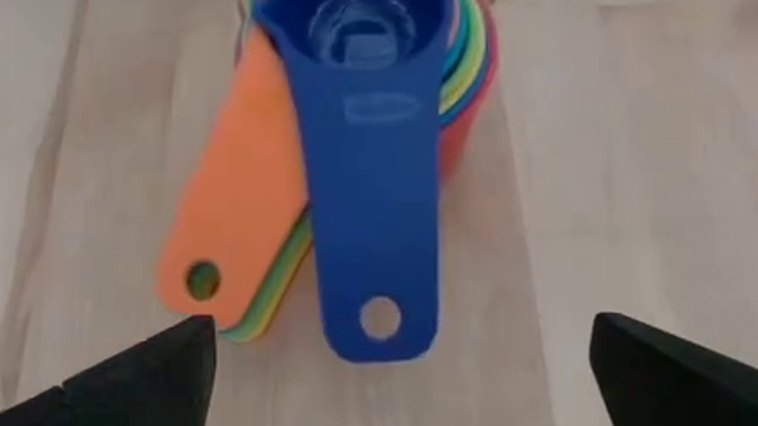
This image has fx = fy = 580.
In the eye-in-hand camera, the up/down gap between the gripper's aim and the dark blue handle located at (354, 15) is 0.059 m up.
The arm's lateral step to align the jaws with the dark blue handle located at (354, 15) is 0.008 m to the left.
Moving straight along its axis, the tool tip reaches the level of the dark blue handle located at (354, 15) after 0.097 m.
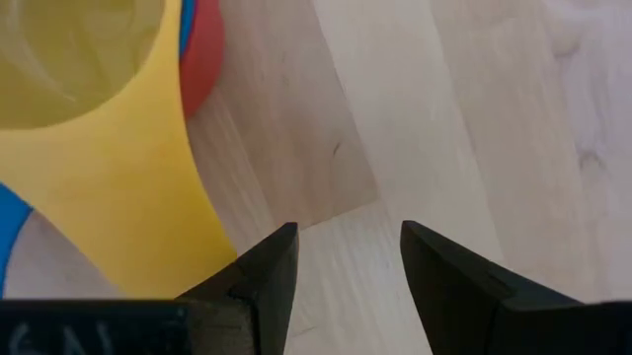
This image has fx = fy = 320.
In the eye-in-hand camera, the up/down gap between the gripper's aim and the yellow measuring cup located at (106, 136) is 0.041 m up.
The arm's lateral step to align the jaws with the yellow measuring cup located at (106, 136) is 0.055 m to the left.
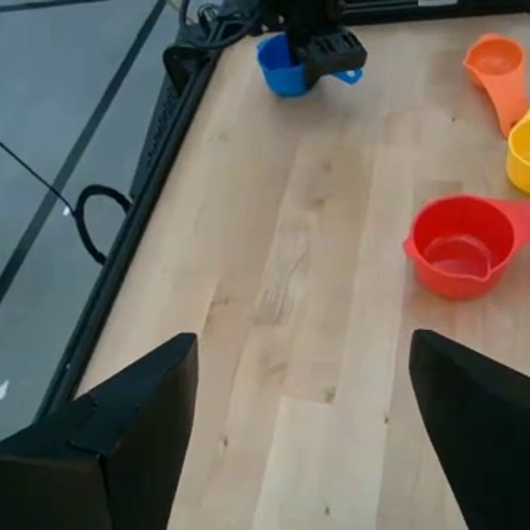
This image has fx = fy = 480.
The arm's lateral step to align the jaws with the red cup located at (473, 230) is 0.178 m to the right.
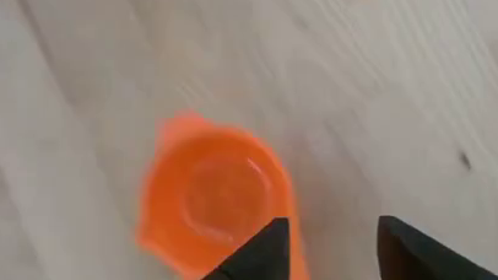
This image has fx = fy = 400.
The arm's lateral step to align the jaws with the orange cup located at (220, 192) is 0.043 m to the left.
